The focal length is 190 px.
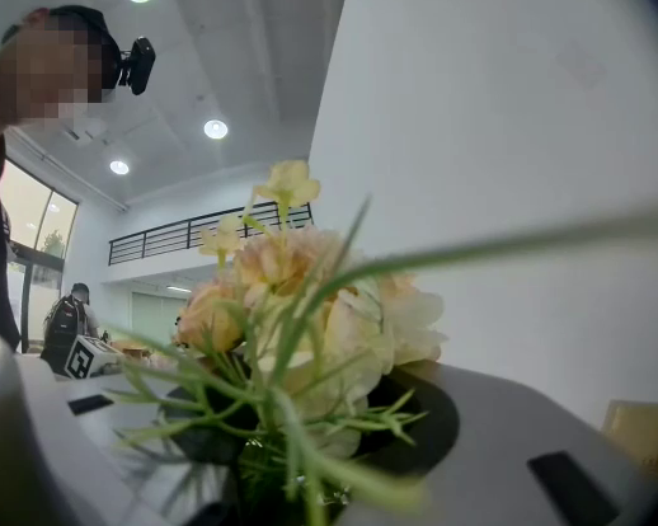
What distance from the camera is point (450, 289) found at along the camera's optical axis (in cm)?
44.0

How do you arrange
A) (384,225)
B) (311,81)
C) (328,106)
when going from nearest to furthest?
(384,225) < (328,106) < (311,81)

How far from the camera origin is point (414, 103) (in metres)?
0.383

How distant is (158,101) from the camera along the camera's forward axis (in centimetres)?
238.3

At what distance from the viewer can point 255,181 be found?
451.5 centimetres

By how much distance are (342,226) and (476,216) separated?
1.226 meters

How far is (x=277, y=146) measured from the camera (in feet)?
14.653

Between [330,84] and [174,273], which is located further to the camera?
[174,273]

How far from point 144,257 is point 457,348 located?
615.7cm

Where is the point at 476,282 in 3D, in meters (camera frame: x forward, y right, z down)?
(0.356, 0.309, 0.044)

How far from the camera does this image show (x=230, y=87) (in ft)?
9.507

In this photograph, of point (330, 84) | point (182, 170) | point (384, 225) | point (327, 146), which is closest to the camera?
point (384, 225)

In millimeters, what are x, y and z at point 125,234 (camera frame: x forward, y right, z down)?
(3825, -6078, -762)

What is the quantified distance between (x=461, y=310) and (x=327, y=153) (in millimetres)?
1565

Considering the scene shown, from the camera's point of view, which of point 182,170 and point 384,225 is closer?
point 384,225

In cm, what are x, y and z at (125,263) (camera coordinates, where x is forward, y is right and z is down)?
(352.6, -551.3, 12.7)

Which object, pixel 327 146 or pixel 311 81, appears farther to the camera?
pixel 311 81

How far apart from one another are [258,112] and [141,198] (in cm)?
457.9

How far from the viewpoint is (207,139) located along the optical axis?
3.864 meters

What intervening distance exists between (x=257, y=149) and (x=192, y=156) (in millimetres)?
1933

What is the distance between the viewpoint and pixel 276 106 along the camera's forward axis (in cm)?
381.8

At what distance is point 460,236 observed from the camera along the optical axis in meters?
0.381

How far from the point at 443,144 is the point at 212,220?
4.902 m
